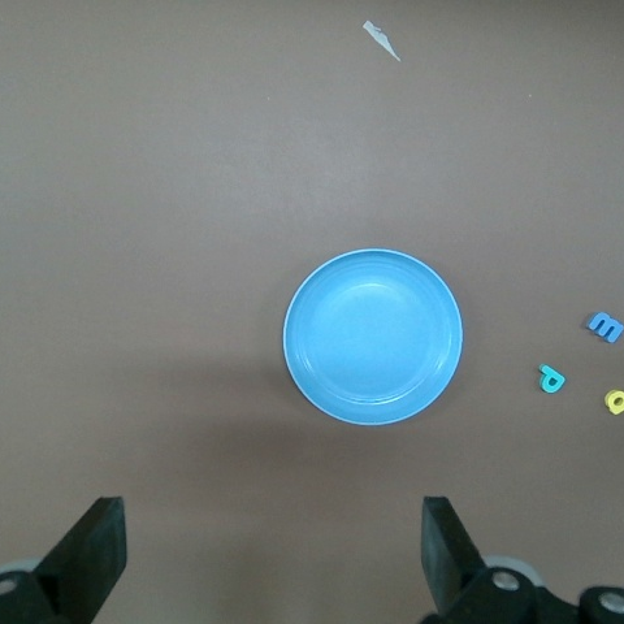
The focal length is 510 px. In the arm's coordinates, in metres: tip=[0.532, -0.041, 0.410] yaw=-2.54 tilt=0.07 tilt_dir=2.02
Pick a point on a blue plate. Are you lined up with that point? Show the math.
Blue plate: at (373, 321)
Spot straight below the gripper: (301, 318)
Offset right in the image: about 0.082 m
Offset up in the image: about -0.006 m
Image right, in the arm's axes = (cos(yaw), sin(yaw)) = (cos(-2.54), sin(-2.54)) = (-0.824, -0.566)
Image up, in the arm's axes = (-sin(yaw), cos(yaw)) = (0.566, -0.824)
Move = offset right * image right + offset up * image up = 0.082 * (-0.824, -0.566) + (-0.006) * (0.566, -0.824) = (-0.071, -0.041) m
Target = tip + move = (0.532, -0.041) + (-0.071, -0.041) = (0.461, -0.082) m
Length of the move = sqrt((-0.071)^2 + (-0.041)^2) = 0.082 m
Lined up (within 0.02 m)? 0.082 >= 0.02, so no
